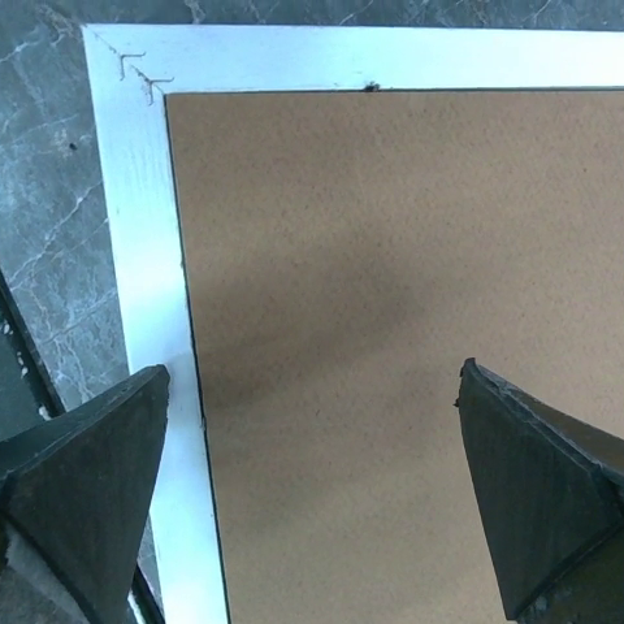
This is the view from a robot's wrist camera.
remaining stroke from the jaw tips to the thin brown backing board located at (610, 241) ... 66 mm.
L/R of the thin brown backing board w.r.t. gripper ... Right.
